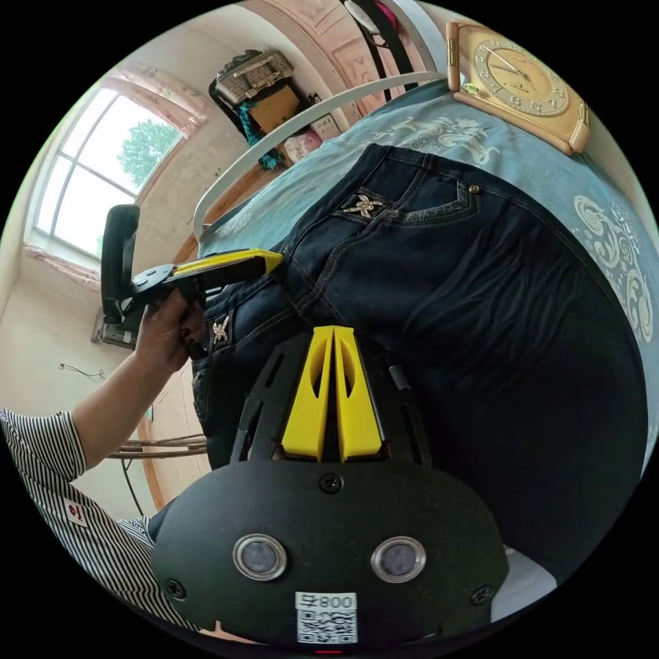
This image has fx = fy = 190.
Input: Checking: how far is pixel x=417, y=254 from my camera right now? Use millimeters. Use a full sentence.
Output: The camera sees pixel x=417, y=254 at a depth of 188 mm.
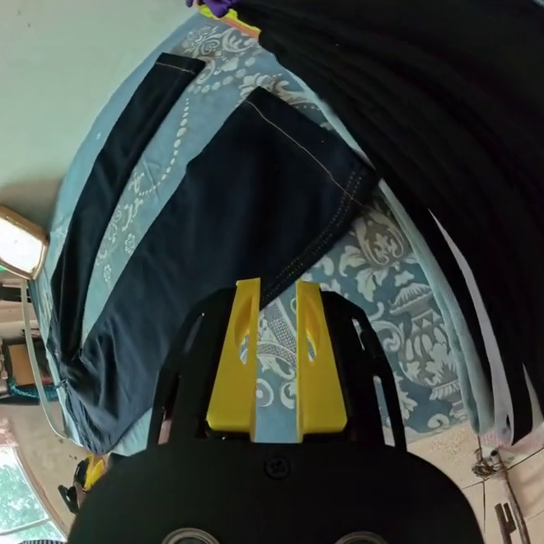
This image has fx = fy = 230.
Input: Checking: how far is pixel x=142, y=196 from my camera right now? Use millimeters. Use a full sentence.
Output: The camera sees pixel x=142, y=196 at a depth of 408 mm.
